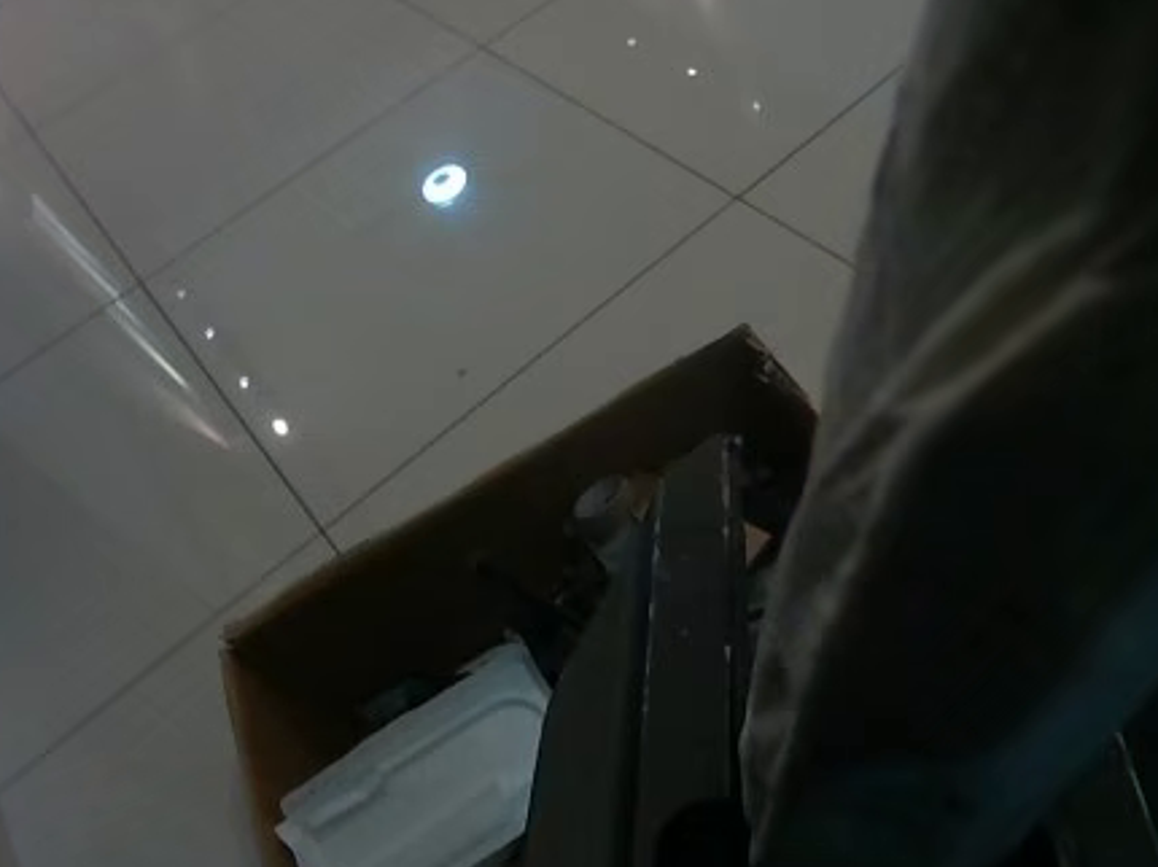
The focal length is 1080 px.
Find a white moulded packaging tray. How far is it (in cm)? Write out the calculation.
Location: (426, 798)
Endpoints: (382, 731), (475, 863)
Span in pixels = √((475 - 382)² + (863 - 731)²) = 161 px
Actual span ≈ 10.8 cm
Distance from the camera = focal length × actual span / span in pixels = 1080 × 10.8 / 161 = 72.4 cm
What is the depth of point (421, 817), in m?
0.698
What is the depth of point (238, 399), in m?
1.161
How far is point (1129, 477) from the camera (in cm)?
6.1
